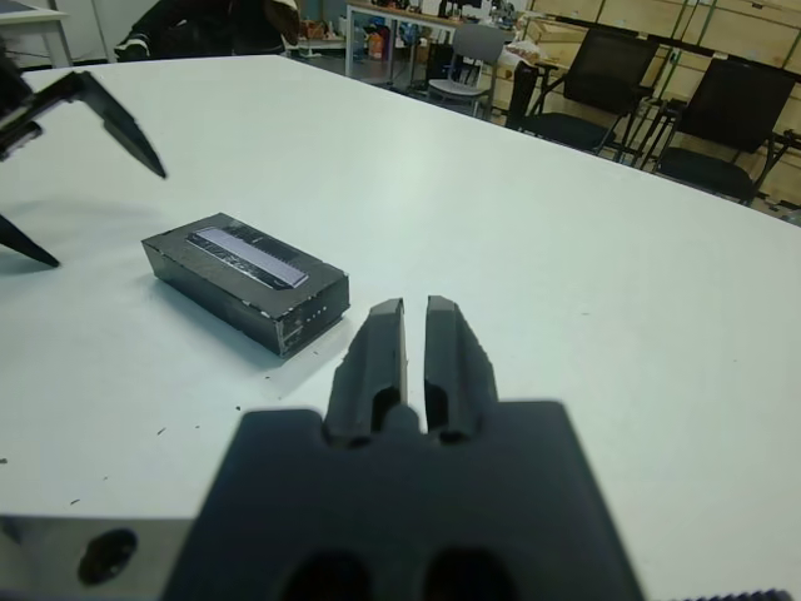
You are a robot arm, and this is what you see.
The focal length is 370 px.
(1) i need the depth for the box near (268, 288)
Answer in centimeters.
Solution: It's about 20.0 centimeters away.
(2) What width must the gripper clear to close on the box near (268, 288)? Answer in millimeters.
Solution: 60 millimeters
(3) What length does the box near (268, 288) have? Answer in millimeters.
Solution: Roughly 114 millimeters.
